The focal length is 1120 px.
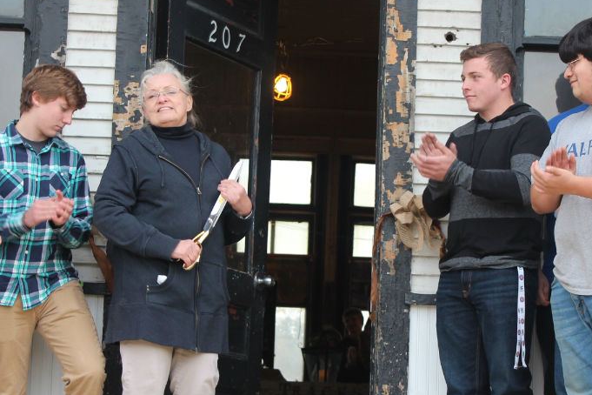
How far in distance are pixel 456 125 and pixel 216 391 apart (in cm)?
167

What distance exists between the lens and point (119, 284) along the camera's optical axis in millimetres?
4349

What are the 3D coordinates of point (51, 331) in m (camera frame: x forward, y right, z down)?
(4.60, -0.99, 0.55)

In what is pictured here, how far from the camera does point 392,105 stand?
5152 millimetres

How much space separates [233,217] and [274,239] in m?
8.96

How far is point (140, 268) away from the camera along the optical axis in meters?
4.28

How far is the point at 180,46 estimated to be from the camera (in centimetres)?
539

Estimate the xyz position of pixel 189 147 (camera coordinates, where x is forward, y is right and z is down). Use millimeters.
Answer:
(4561, -428, -202)

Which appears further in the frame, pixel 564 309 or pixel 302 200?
pixel 302 200

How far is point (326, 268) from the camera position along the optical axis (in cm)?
1334

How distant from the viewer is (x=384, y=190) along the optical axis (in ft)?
16.8

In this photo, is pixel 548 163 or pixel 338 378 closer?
pixel 548 163

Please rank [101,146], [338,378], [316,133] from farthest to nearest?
1. [316,133]
2. [338,378]
3. [101,146]

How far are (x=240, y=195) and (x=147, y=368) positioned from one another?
0.76m

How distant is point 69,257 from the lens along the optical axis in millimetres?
4740

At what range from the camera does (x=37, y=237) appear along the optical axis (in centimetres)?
460

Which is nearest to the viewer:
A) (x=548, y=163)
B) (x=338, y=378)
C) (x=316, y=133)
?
(x=548, y=163)

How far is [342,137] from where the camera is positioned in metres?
13.3

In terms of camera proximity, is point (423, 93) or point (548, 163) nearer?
point (548, 163)

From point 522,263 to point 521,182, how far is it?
32 centimetres

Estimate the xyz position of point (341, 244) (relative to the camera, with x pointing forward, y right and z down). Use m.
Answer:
(13.39, 0.54, 0.57)

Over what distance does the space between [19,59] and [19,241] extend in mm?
1066

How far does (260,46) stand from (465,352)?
7.30 ft
